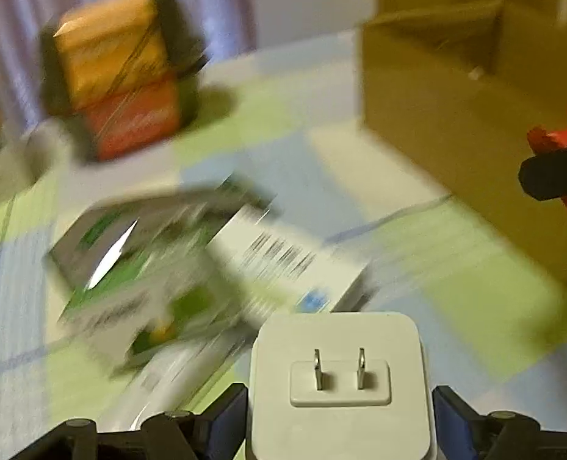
How far is point (450, 159) from me, looking through this camera, in metres? Tell me briefly.
It's roughly 0.367 metres from the lens.
in the picture how much farther away point (25, 158) is than point (93, 386)
Report lengths in metres. Tell me briefly.
0.201 metres farther.
Please compare point (288, 5) and point (0, 337) and say which is nearer to the camera. Tell me briefly.
The closer one is point (0, 337).
